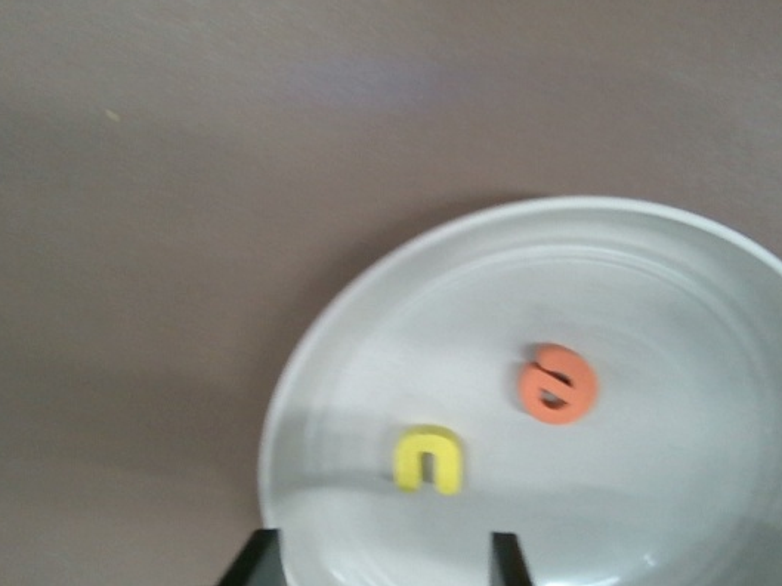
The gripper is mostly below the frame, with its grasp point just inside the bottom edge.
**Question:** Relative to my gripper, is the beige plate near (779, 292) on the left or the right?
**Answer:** Confirmed: right.

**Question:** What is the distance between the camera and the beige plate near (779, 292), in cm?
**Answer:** It's 17 centimetres away.

